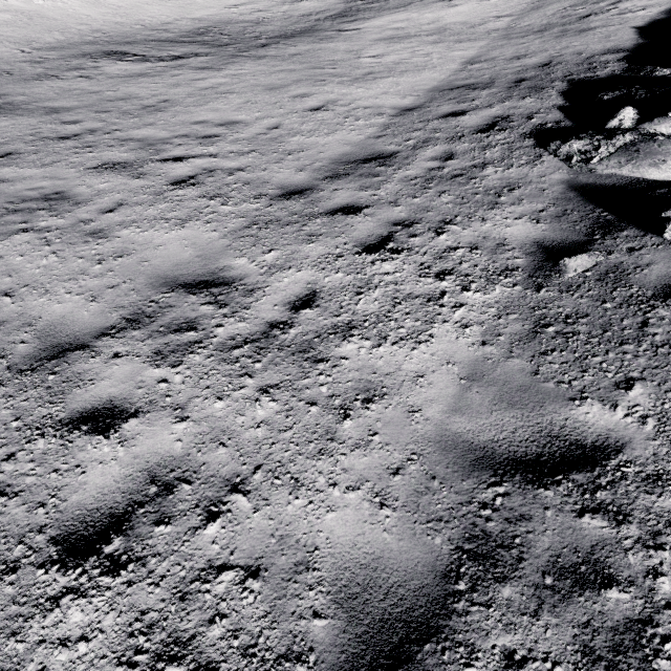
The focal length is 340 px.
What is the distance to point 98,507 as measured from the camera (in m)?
2.63

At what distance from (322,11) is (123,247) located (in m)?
18.4

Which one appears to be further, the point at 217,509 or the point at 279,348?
the point at 279,348

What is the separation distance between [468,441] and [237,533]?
198 cm

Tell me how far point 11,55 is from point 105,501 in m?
19.1

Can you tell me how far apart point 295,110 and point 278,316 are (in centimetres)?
687

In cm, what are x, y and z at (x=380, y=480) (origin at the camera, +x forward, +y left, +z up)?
(271, -36, -117)

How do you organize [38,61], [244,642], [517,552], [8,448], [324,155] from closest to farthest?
[244,642] < [517,552] < [8,448] < [324,155] < [38,61]

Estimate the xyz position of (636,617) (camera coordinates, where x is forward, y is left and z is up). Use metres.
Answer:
(2.03, -1.82, -1.70)

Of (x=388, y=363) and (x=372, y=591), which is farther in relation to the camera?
(x=388, y=363)

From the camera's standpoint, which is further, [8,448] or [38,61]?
[38,61]

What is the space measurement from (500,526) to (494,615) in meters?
0.53

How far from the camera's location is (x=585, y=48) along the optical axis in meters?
8.58

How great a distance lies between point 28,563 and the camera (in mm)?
2400

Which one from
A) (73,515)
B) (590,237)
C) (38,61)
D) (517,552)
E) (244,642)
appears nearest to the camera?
(244,642)

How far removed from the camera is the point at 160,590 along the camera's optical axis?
2.28m

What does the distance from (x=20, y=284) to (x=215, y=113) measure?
6.47 meters

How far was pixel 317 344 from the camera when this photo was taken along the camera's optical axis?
362 centimetres

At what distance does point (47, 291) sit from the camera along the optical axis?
4.29 metres

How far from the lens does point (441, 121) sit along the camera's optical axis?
702 cm

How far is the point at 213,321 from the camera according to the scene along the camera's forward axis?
3902mm

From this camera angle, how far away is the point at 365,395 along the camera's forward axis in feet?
10.5

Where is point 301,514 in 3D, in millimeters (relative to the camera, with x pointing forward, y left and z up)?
(2564, 260, -1366)
